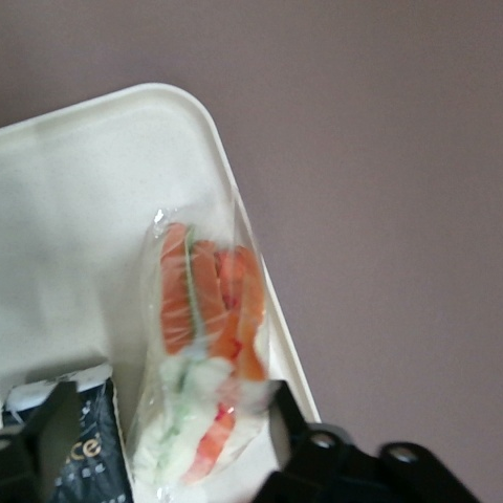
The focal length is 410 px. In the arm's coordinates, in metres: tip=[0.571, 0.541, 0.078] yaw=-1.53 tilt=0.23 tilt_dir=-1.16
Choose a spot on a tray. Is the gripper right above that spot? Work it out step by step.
Tray: at (2, 235)
Going straight down, the gripper lands at: (176, 390)
Error right in the image ≈ -0.082 m
Error up in the image ≈ 0.061 m
Image right, in the arm's axes = (cos(yaw), sin(yaw)) = (cos(-1.53), sin(-1.53)) = (0.041, -0.999)
Image up, in the arm's axes = (-sin(yaw), cos(yaw)) = (0.999, 0.041)
Move = error right × image right + error up × image up = -0.082 × (0.041, -0.999) + 0.061 × (0.999, 0.041) = (0.058, 0.084) m
Target = tip + move = (0.571, 0.541) + (0.058, 0.084) = (0.629, 0.625) m
Distance to move = √(0.058² + 0.084²) = 0.102 m
Lined up (within 0.02 m)? 0.102 ≥ 0.02, so no
